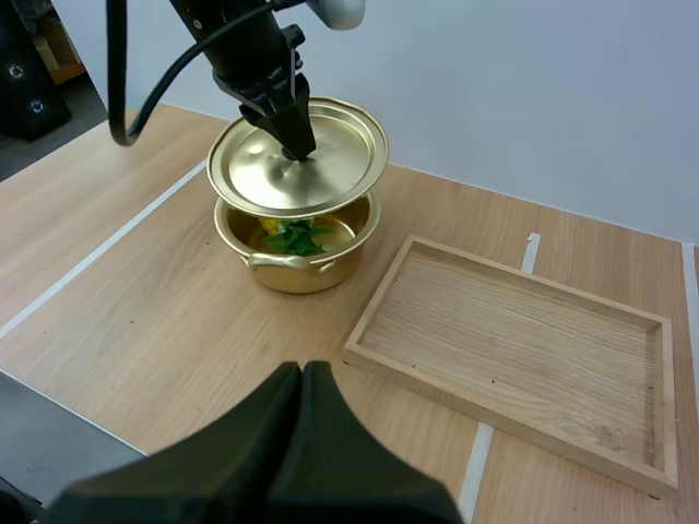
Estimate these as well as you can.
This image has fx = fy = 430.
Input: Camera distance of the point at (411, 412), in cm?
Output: Maybe 35.4 cm.
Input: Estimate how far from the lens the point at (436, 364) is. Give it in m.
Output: I'd estimate 0.374 m.
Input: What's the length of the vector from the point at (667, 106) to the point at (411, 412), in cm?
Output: Somewhere around 38.0 cm.
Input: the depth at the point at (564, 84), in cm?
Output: Looks like 43.0 cm.
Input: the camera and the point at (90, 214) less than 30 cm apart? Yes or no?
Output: No.
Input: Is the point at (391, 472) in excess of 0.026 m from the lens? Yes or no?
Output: Yes.
